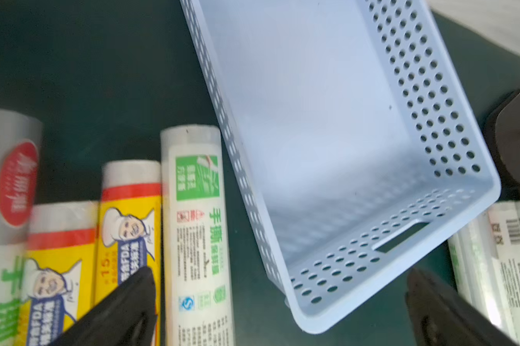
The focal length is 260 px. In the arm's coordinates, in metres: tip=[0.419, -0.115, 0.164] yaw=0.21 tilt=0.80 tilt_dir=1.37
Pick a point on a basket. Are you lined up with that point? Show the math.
Basket: pixel (364, 169)
Going straight down, the gripper lands at: (227, 243)
Offset right in the image ≈ 0.158 m
Offset up in the image ≈ 0.065 m
Image right, in the arm's axes = (cos(yaw), sin(yaw)) = (cos(0.21), sin(0.21)) = (0.978, 0.208)
Image up, in the arm's axes = (-sin(yaw), cos(yaw)) = (-0.208, 0.978)
Move = offset right × image right + offset up × image up = 0.158 × (0.978, 0.208) + 0.065 × (-0.208, 0.978) = (0.141, 0.096) m
New position = tip + move = (0.419, -0.115) + (0.141, 0.096) = (0.560, -0.019) m
Distance to move = √(0.141² + 0.096²) = 0.171 m
Lined up (within 0.02 m)? 0.171 ≥ 0.02, so no
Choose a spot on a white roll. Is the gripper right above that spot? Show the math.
White roll: pixel (194, 212)
Going straight down, the gripper lands at: (227, 243)
Offset right in the image ≈ -0.027 m
Offset up in the image ≈ 0.022 m
Image right, in the arm's axes = (cos(yaw), sin(yaw)) = (cos(0.21), sin(0.21)) = (0.978, 0.208)
Image up, in the arm's axes = (-sin(yaw), cos(yaw)) = (-0.208, 0.978)
Move = offset right × image right + offset up × image up = -0.027 × (0.978, 0.208) + 0.022 × (-0.208, 0.978) = (-0.031, 0.016) m
New position = tip + move = (0.419, -0.115) + (-0.031, 0.016) = (0.388, -0.099) m
Distance to move = √((-0.031)² + 0.016²) = 0.035 m
Lined up (within 0.02 m)? 0.035 ≥ 0.02, so no
